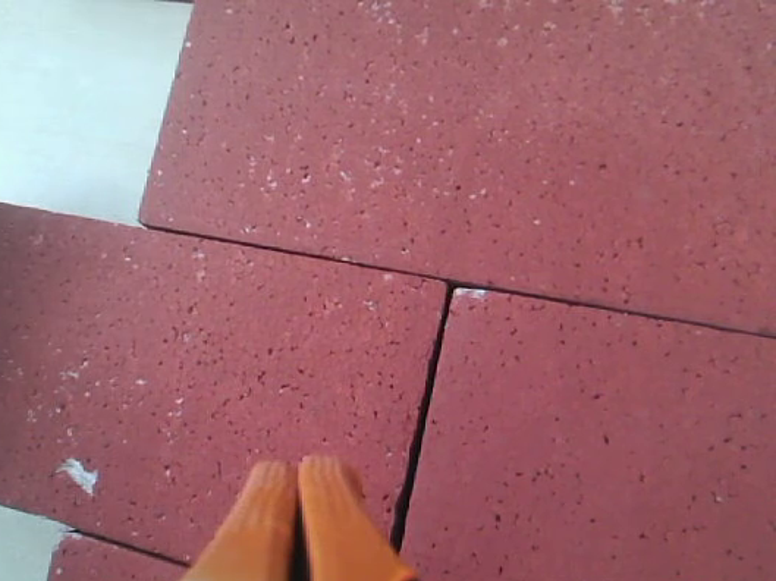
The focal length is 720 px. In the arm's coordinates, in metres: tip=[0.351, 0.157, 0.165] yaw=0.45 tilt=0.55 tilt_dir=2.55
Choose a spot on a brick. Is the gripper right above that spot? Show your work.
Brick: pixel (591, 517)
Where the gripper would land: (411, 458)
Offset right in the picture ≈ 0.057 m
Offset up in the picture ≈ -0.016 m
Picture right, in the arm's axes = (cos(yaw), sin(yaw)) = (cos(0.45), sin(0.45)) = (0.900, 0.435)
Picture up, in the arm's axes = (-sin(yaw), cos(yaw)) = (-0.435, 0.900)
Move = offset right × picture right + offset up × picture up = 0.057 × (0.900, 0.435) + (-0.016) × (-0.435, 0.900) = (0.058, 0.010) m
Goal = tip + move = (0.351, 0.157) + (0.058, 0.010) = (0.409, 0.167) m
Length of the move = √(0.058² + 0.010²) = 0.059 m
Lined up (within 0.02 m)? 0.059 ≥ 0.02, so no
